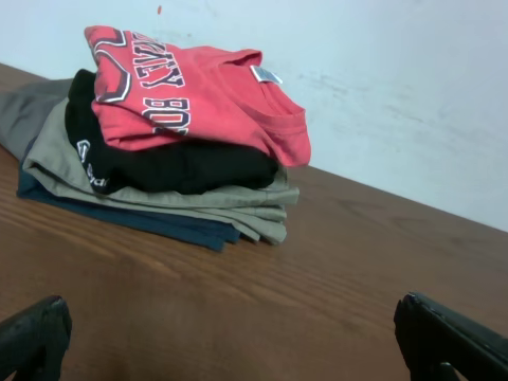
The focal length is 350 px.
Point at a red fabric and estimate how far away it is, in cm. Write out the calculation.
Location: (176, 94)
Endpoints: (95, 86), (298, 106)
Apparent size = sqrt((298 - 95)^2 + (106 - 86)^2) = 204 px
True size: about 21.6 cm
Depth = focal length * true size / apparent size = 350 * 21.6 / 204 = 37.1 cm
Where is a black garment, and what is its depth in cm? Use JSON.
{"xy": [195, 165], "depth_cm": 34.0}
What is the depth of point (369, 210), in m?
0.548
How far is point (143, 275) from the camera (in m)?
0.305
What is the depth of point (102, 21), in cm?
53.4
